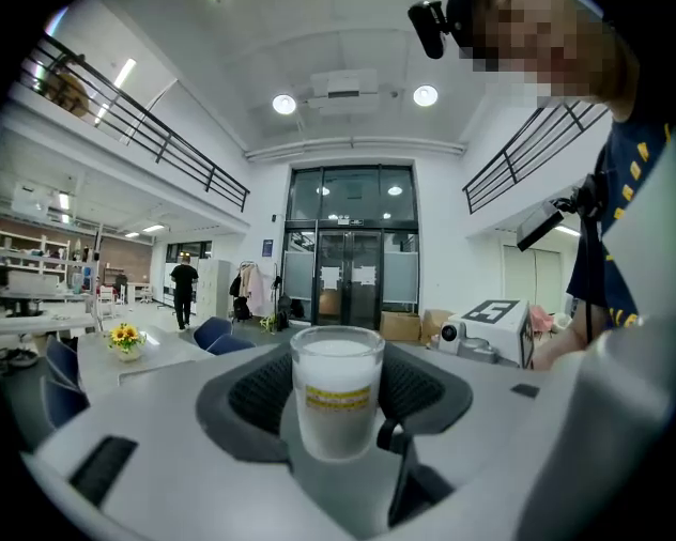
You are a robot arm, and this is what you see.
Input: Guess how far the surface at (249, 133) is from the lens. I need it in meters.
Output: 3.41
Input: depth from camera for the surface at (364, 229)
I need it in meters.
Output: 3.96
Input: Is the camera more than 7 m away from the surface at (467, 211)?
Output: No
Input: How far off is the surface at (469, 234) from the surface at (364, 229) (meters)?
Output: 2.68
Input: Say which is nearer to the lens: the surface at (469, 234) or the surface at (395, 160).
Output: surface at (469, 234)
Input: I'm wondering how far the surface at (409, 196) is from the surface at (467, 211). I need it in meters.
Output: 1.63
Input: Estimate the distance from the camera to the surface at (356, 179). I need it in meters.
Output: 4.18
